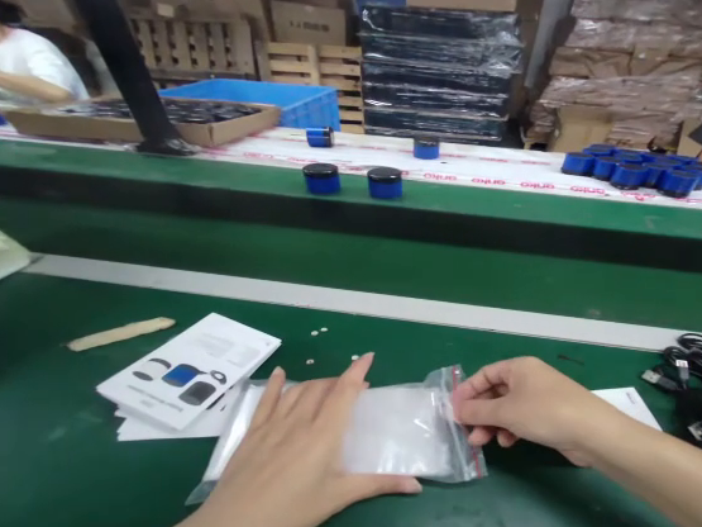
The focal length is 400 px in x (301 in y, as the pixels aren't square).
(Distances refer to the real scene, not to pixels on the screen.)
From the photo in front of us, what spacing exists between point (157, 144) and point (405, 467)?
90.7cm

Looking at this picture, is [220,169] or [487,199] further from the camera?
[220,169]

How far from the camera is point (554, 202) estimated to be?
0.655m

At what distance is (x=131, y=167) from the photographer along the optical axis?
893mm

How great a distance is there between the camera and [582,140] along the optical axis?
2535mm

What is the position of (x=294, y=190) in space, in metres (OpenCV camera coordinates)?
(-0.095, -0.178, 0.765)

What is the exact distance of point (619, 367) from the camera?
32.1 cm

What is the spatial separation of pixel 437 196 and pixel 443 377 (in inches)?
19.80

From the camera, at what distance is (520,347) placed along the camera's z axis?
0.364 meters

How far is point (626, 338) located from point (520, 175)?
1.727ft

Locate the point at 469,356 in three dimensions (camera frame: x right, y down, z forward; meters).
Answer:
(0.112, 0.116, 0.362)

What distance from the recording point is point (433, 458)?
261 mm

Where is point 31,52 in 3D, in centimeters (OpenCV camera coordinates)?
(-82.6, -75.0, 128.3)

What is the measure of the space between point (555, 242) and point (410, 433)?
0.395m

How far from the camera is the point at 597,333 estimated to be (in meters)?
0.357

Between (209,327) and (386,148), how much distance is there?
719 mm

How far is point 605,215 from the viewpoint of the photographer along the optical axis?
59.6 centimetres

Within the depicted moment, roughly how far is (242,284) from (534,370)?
1.135 ft

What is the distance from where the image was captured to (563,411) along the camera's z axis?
0.653 ft
